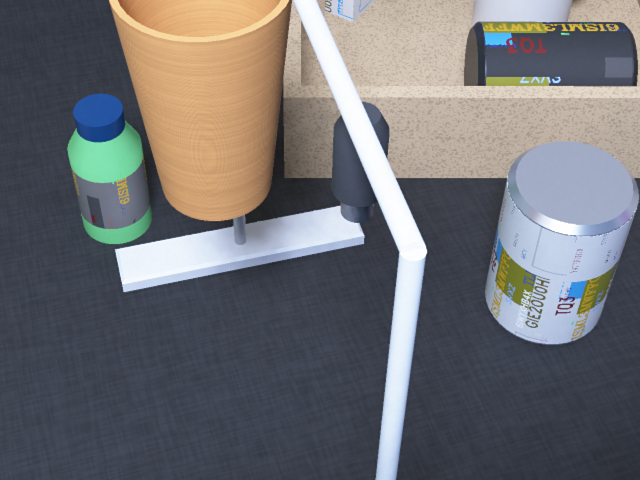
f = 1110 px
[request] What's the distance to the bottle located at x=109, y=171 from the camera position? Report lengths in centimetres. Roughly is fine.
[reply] ~69 cm
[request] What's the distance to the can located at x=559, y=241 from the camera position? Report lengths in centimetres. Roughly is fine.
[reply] ~61 cm
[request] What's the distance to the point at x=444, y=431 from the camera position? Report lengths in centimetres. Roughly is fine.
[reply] ~65 cm
